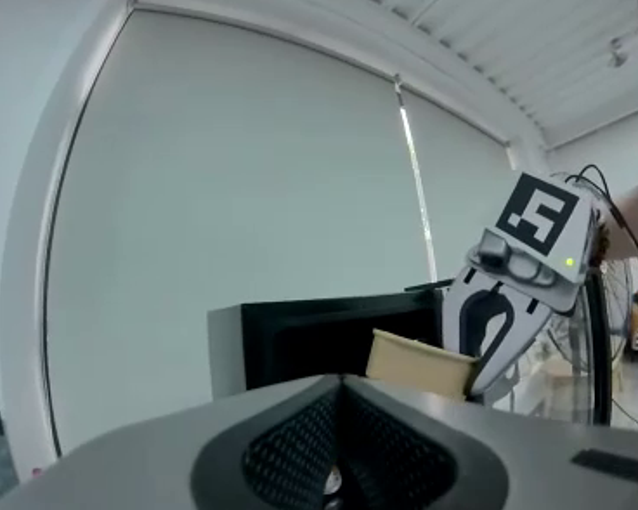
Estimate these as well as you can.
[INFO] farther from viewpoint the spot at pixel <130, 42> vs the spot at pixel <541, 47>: the spot at pixel <541, 47>
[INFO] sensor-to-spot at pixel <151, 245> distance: 0.86 metres
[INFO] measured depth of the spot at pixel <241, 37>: 1.21 metres
